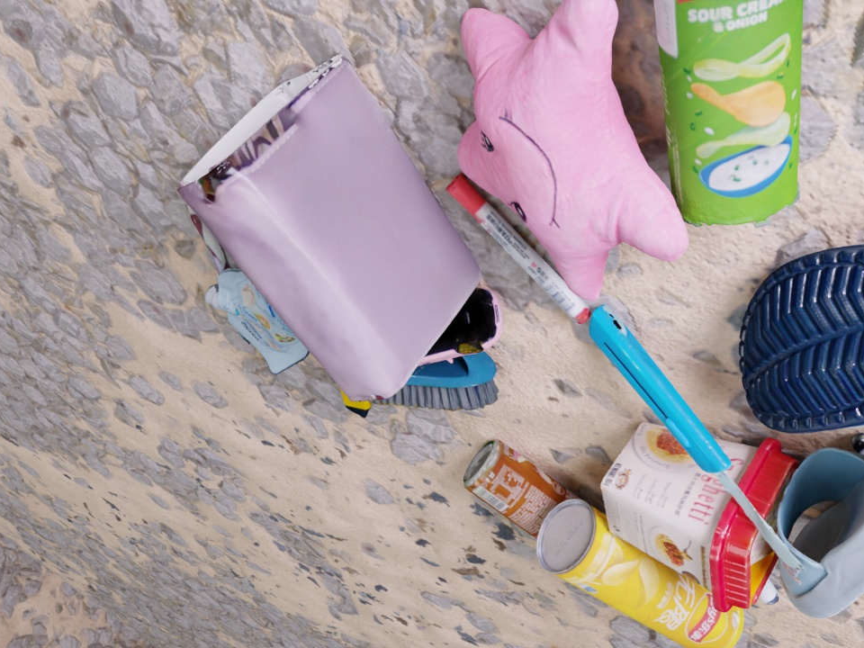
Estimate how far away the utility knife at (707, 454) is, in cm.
58.6
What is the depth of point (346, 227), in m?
0.535
